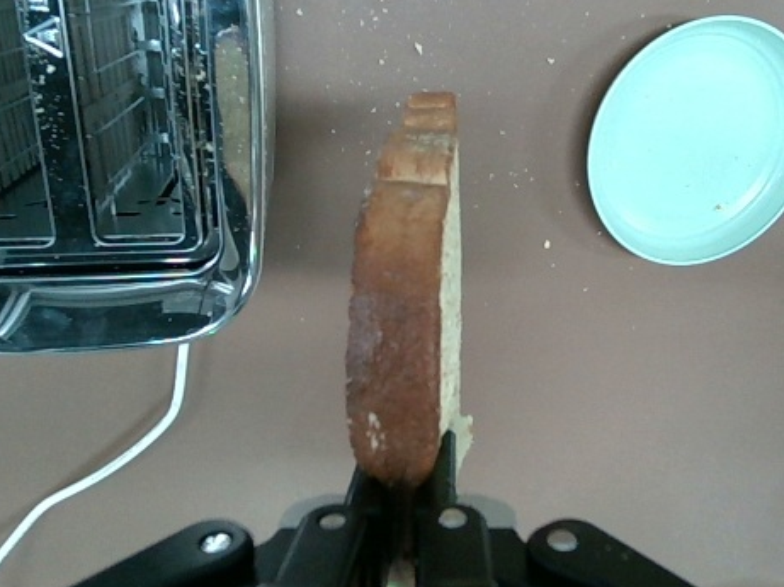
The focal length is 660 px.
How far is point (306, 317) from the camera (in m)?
0.515
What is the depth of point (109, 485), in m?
0.531
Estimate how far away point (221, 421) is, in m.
0.532
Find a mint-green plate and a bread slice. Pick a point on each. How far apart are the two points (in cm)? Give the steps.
Mint-green plate: at (703, 143), depth ≈ 53.2 cm
Bread slice: at (407, 245), depth ≈ 13.1 cm
Gap across the image ≈ 22.4 cm
Depth gap = 53.2 − 13.1 = 40.1 cm
Straight-line distance = √(gap across the image² + depth gap²) = √(22.4² + 40.1²) = 45.9 cm
